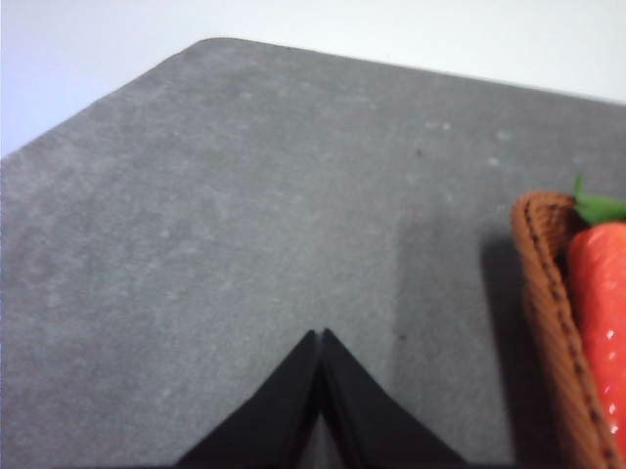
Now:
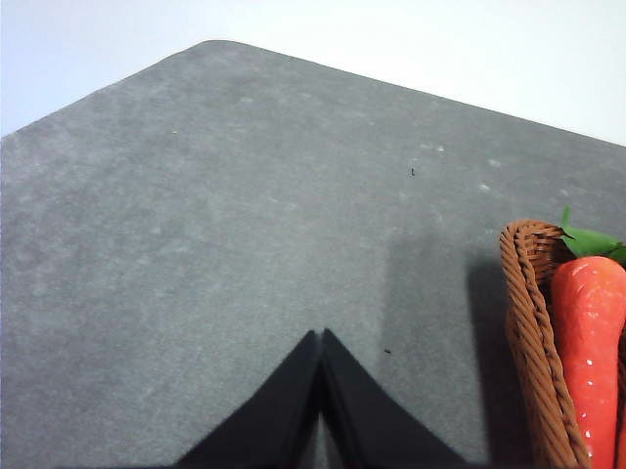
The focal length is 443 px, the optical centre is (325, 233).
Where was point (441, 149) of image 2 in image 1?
[447, 126]
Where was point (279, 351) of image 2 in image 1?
[293, 344]
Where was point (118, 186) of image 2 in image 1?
[124, 192]
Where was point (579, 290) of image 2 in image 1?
[595, 260]
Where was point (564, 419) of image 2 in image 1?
[586, 395]
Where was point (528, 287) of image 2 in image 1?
[542, 261]
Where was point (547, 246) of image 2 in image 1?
[560, 217]
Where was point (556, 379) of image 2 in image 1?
[575, 354]
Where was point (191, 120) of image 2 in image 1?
[192, 121]
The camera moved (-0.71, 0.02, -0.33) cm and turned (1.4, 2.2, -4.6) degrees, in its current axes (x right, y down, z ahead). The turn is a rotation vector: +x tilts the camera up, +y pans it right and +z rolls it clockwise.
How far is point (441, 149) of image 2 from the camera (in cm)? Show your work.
In image 1: (447, 126)
Lens distortion: small
Corrected for the turn = (447, 126) rotated by (-1.4, -2.2, 4.6) degrees = (436, 148)
Disparity in x = 436 − 441 = -5 px, too small to triangulate
Estimated depth ≈ 54.9 cm
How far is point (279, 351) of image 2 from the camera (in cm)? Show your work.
In image 1: (293, 344)
Lens distortion: small
Corrected for the turn = (293, 344) rotated by (-1.4, -2.2, 4.6) degrees = (266, 352)
Disparity in x = 266 − 279 = -13 px
Pixels from centre = 266 − 325 = -59 px
Depth = (focal length × move right − pixels from centre × move ahead) ÷ disparity = (443 × (-0.71) − (-59) × (-0.33)) ÷ (-13) = (-314.53 − 19.47) ÷ (-13) = -334 ÷ (-13) = 25.7 cm
